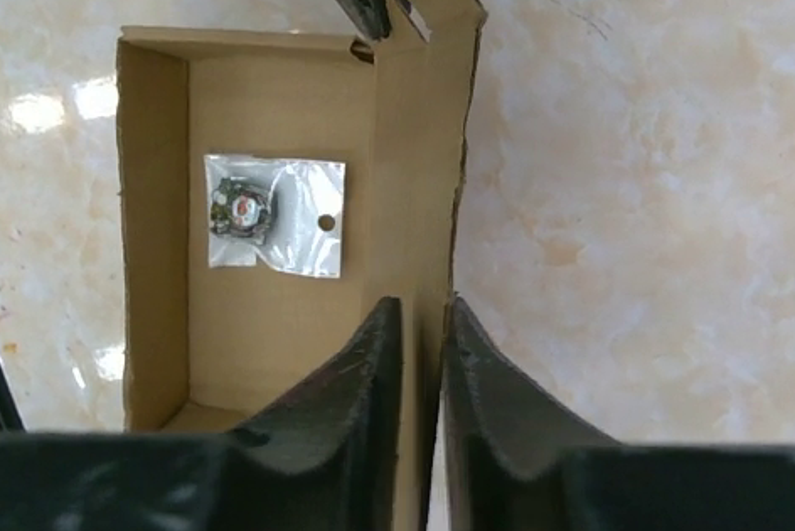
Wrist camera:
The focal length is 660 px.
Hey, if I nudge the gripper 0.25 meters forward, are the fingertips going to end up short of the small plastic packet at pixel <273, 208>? No.
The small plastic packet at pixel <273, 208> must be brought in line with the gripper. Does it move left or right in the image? Right.
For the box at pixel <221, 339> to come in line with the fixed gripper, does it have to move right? Yes.
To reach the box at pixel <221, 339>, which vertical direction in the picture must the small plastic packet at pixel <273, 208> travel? Down.
